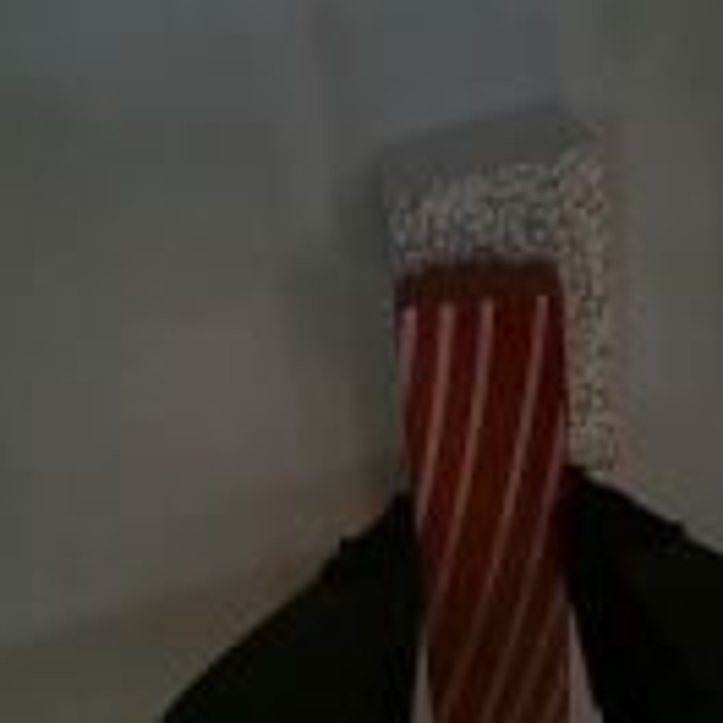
Query: distance camera the point at <210, 243>
Round it. Don't use digits.
Result: six inches
Query: The point at <13, 276>: less than 8 inches from camera? (Y/N)
Result: Y
Query: The point at <35, 670> and the point at <167, 150>: which is further from the camera?
Result: the point at <35, 670>
Query: How far off is the point at <73, 178> from the point at <35, 670>? Round it. Don't use digits.
Result: three inches
Query: What's the depth to the point at <112, 577>? Round it. Don't use digits.
Result: seven inches
Query: How far from the camera would you say the point at <68, 380> is? Round it. Don't use digits.
Result: six inches
